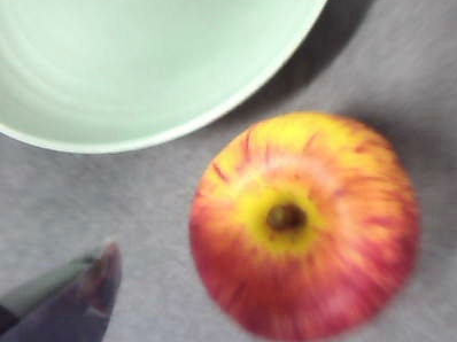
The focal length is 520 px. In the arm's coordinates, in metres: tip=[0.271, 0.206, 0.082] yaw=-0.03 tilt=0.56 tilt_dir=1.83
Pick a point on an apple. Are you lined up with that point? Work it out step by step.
Apple: pixel (306, 225)
Where the gripper would land: (306, 255)
Gap right in the picture: about 0.000 m
Gap up in the picture: about 0.008 m
Picture right, in the arm's axes = (cos(yaw), sin(yaw)) = (cos(-0.03), sin(-0.03)) = (1.000, -0.030)
Picture up, in the arm's axes = (-sin(yaw), cos(yaw)) = (0.030, 1.000)
Move = gap right * picture right + gap up * picture up = 0.000 * (1.000, -0.030) + 0.008 * (0.030, 1.000) = (0.000, 0.008) m
New position = tip + move = (0.271, 0.206) + (0.000, 0.008) = (0.271, 0.214) m
Length of the move = sqrt(0.000^2 + 0.008^2) = 0.008 m
Lined up (within 0.02 m)? 0.008 < 0.02, so yes
